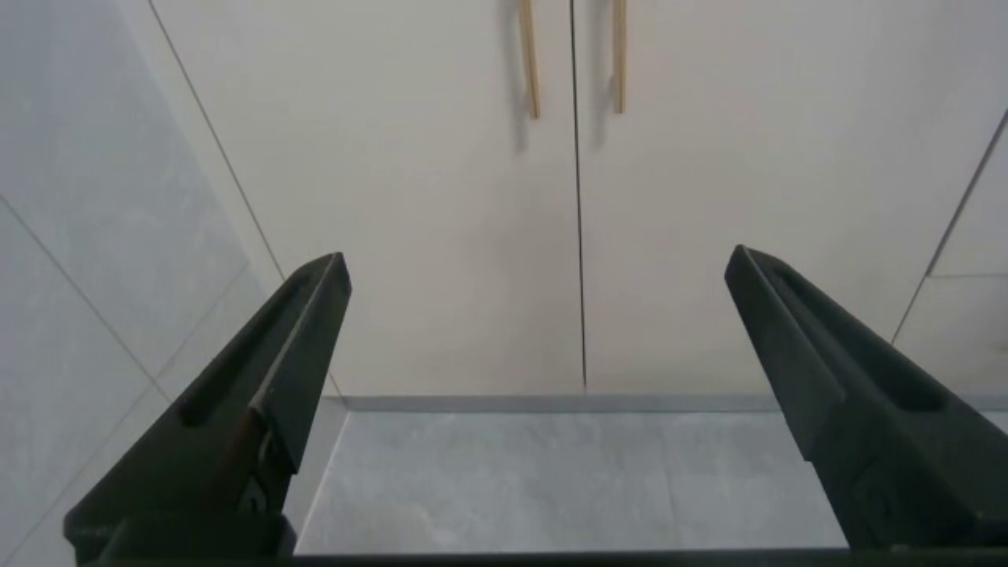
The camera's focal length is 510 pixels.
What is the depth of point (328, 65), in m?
0.51
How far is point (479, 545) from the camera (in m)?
0.74
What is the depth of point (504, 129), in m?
0.55
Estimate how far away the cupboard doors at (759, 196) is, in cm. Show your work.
True span ≈ 42.3 cm
Endpoints: (581, 196), (963, 196)
Span in the image = 963 - 581 = 382 px
Depth = focal length * true span / span in the image = 510 * 42.3 / 382 = 56.5 cm
